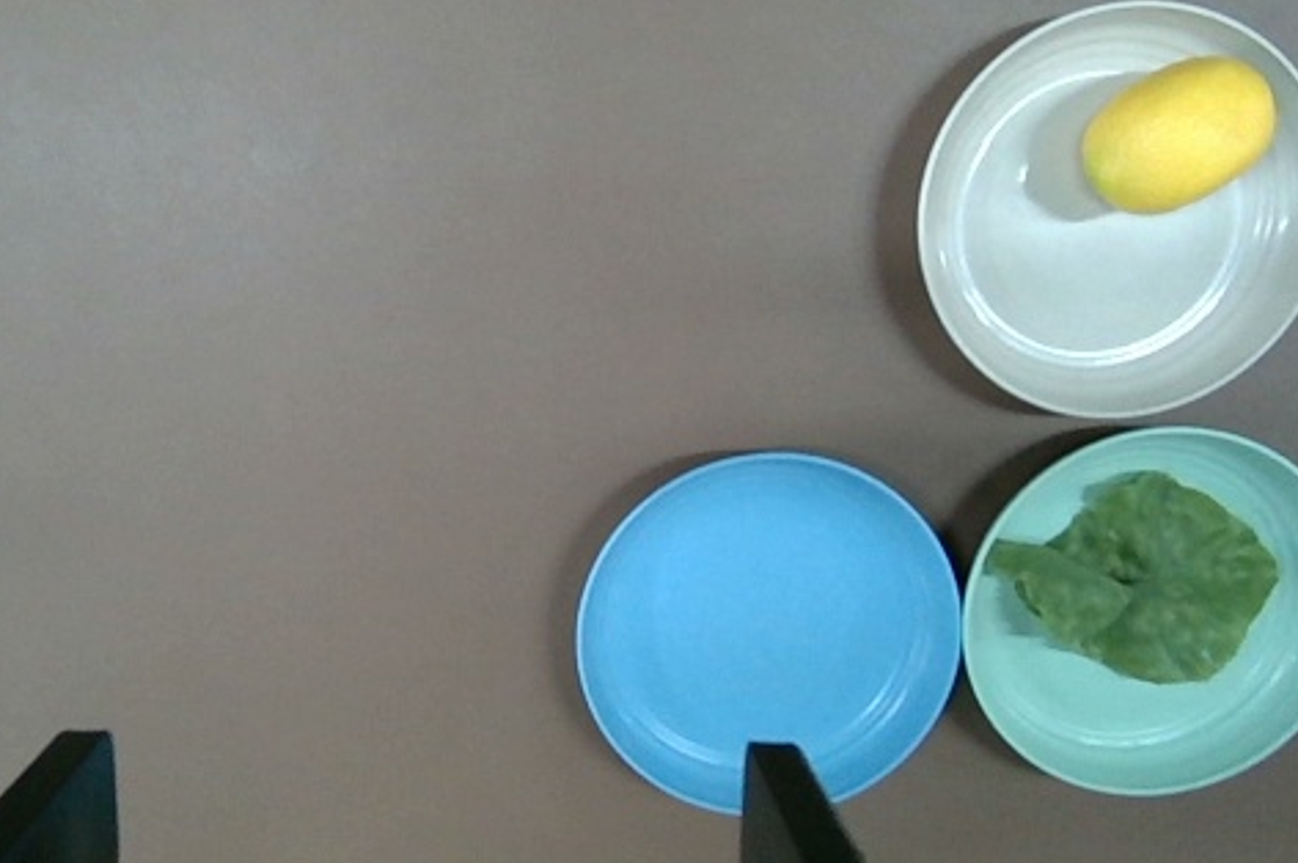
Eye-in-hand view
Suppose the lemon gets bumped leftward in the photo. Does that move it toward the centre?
Yes

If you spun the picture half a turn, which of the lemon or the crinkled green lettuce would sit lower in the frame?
The lemon

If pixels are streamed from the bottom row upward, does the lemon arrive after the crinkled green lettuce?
Yes

